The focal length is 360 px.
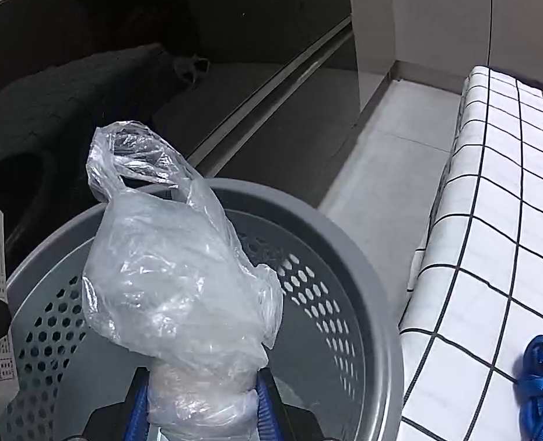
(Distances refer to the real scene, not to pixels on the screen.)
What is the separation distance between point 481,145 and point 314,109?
1.425 ft

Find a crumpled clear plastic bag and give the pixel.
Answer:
(176, 285)

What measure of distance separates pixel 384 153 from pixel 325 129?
30.3 centimetres

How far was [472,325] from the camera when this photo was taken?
6.64 inches

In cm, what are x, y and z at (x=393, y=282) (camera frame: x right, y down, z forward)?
(25.2, 11.5, 70.0)

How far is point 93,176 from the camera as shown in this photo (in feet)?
0.396

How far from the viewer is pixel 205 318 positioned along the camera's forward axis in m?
0.094

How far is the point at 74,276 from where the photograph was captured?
250 mm

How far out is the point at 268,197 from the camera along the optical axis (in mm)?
221

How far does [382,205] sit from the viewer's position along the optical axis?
84.4 cm

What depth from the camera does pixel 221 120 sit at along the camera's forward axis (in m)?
0.433

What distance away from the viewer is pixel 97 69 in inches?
10.34

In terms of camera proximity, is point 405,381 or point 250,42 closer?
point 405,381

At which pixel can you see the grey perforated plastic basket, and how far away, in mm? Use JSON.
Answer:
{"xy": [368, 309], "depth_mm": 158}

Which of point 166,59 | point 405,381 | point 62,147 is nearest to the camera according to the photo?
point 405,381

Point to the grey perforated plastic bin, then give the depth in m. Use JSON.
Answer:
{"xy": [368, 274], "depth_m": 0.173}

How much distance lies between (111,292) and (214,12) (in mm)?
384

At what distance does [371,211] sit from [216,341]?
0.784 m

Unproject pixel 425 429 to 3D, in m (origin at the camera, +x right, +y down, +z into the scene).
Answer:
(0.077, 0.090, 0.136)

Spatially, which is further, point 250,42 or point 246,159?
point 246,159
